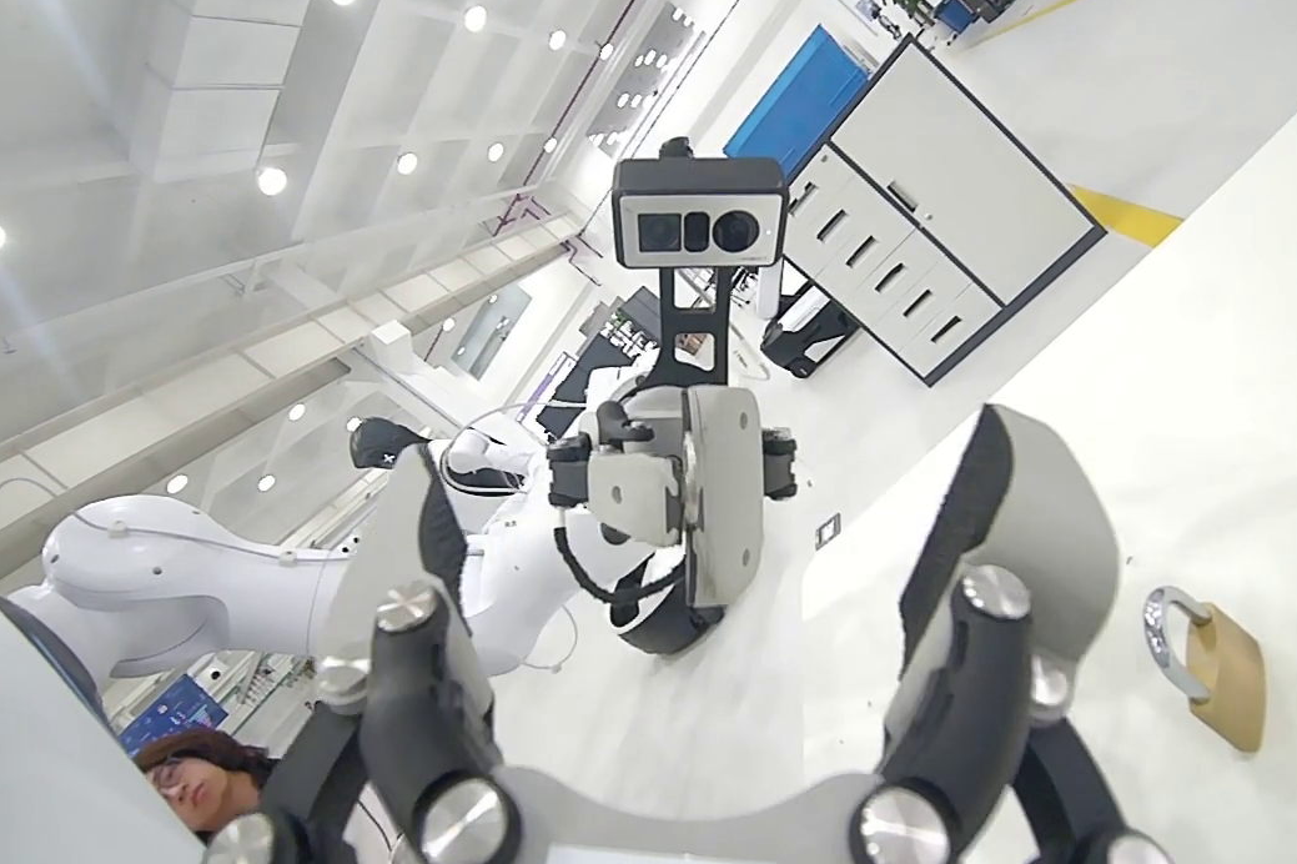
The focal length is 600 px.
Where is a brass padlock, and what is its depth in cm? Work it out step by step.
Location: (1220, 672)
Opposite edges: (1158, 588), (1263, 731)
Span in pixels = √((1263 − 1158)² + (731 − 588)²) = 177 px
True span ≈ 6.5 cm
Depth = focal length × true span / span in pixels = 600 × 6.5 / 177 = 22.0 cm
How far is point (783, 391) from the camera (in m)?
4.070
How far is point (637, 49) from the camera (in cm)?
598.5
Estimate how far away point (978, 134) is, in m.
1.884
